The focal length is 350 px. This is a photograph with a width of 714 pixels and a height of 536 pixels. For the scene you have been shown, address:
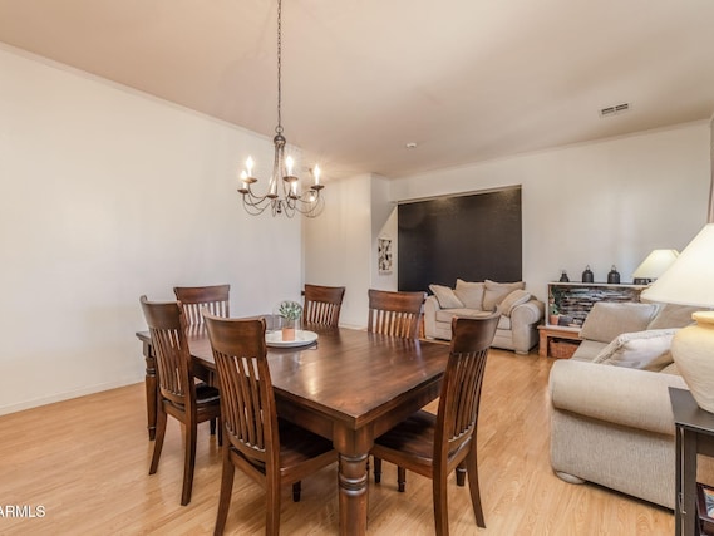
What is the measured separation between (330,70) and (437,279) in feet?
13.4

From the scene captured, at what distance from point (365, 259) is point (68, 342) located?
423 cm

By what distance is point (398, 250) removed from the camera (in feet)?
22.0

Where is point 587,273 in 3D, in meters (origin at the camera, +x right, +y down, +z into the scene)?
(2.98, 0.06, 4.52)

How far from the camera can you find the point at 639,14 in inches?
89.0

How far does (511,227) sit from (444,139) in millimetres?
1788

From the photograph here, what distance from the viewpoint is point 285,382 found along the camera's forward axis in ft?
4.68

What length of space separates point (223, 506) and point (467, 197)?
212 inches

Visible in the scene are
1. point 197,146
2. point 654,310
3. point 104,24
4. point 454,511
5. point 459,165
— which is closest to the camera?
point 454,511

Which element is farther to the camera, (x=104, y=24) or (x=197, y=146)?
(x=197, y=146)

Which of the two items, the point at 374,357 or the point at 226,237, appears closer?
the point at 374,357

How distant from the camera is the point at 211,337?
4.51 ft

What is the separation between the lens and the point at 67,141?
2950 millimetres

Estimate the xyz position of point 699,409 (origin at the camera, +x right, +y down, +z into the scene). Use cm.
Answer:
(120, 50, 123)

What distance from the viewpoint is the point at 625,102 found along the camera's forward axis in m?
3.49

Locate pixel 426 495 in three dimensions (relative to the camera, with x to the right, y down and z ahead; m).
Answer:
(0.36, 1.18, 1.81)

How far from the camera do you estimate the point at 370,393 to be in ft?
4.32

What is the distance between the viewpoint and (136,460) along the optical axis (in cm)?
211

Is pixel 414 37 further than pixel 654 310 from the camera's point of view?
No

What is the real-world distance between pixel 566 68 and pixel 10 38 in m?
4.29

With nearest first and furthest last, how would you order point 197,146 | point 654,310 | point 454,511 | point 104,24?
point 454,511, point 104,24, point 654,310, point 197,146

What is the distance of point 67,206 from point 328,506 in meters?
3.12

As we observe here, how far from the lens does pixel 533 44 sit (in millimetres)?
2572
